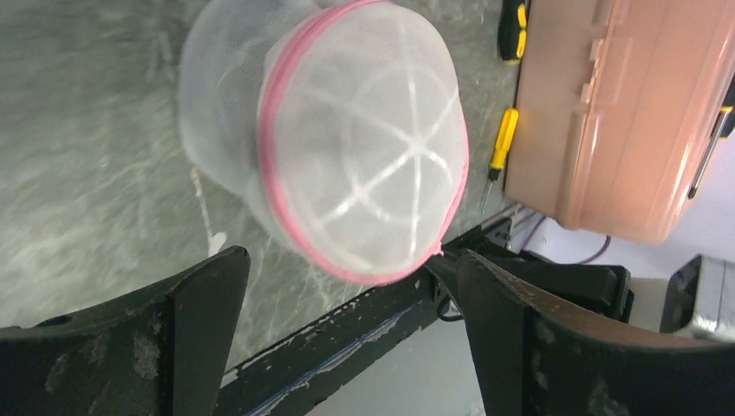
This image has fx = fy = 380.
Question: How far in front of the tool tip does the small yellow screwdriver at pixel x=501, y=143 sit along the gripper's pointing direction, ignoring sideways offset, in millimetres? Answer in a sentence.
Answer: The forward distance from the fingertips along the gripper's pointing direction to the small yellow screwdriver at pixel x=501, y=143 is 318 millimetres.

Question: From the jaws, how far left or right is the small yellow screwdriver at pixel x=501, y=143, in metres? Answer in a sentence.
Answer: The off-center distance of the small yellow screwdriver at pixel x=501, y=143 from the gripper centerline is 0.189 metres right.

